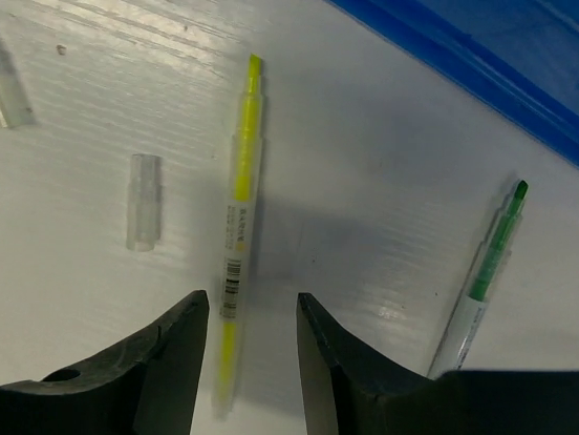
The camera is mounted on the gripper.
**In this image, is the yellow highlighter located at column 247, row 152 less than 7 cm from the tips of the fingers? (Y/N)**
Y

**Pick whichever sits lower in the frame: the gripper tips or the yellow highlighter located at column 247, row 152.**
the gripper tips

